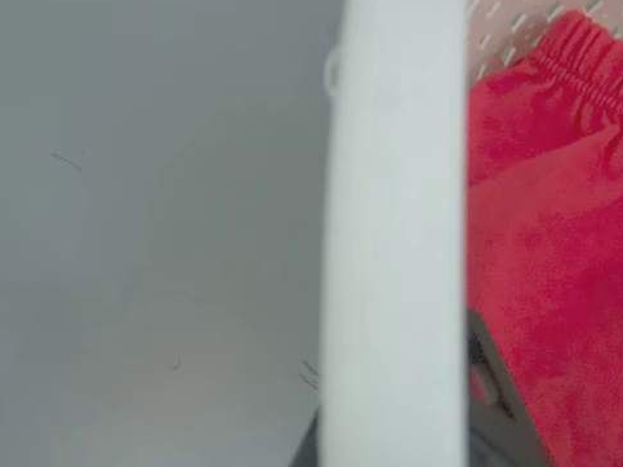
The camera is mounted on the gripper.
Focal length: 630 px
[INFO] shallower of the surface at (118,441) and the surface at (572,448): the surface at (572,448)
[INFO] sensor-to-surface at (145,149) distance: 216 mm
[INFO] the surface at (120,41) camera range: 221 mm
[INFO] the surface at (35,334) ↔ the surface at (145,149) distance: 69 mm
